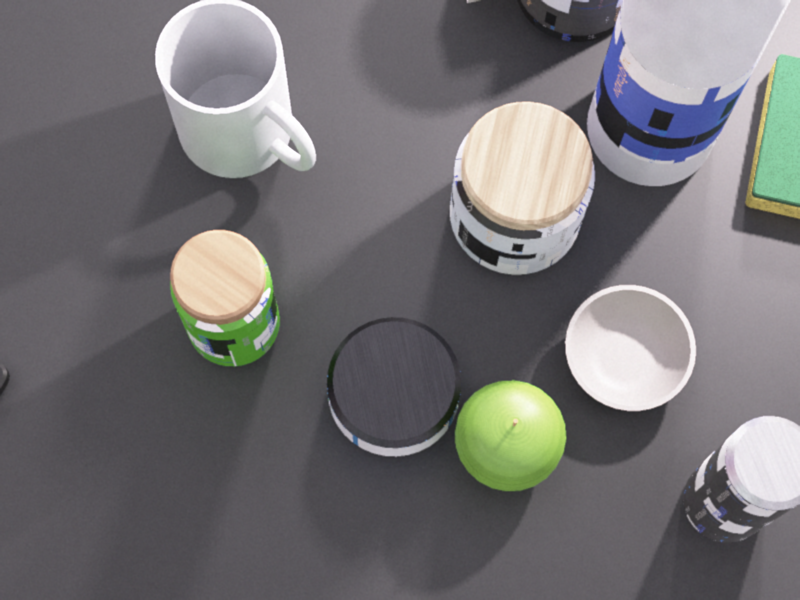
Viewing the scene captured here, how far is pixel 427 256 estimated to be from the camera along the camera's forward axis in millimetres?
1025

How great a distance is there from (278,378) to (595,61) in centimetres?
31.4

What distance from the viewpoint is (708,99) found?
90.9 cm

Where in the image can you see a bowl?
[630, 347]

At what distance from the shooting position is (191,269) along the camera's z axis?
35.73 inches

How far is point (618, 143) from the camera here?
39.41 inches

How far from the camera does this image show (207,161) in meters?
1.020

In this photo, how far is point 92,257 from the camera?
1022mm

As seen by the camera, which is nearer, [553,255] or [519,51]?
[553,255]

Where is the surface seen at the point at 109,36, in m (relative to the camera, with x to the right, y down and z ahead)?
(-0.203, -0.184, 1.070)

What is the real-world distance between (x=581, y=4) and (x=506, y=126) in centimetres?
12.2

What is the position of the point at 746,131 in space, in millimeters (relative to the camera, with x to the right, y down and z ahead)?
(238, -116, 1054)

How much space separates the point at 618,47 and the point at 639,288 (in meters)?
0.162

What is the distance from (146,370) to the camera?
1000mm

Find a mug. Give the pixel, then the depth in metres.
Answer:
(228, 74), 1.058 metres

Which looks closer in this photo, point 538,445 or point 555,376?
point 538,445

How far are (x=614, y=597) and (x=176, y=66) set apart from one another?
1.446 ft

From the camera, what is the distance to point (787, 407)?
39.23 inches

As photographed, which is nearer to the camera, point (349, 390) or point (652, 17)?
point (652, 17)
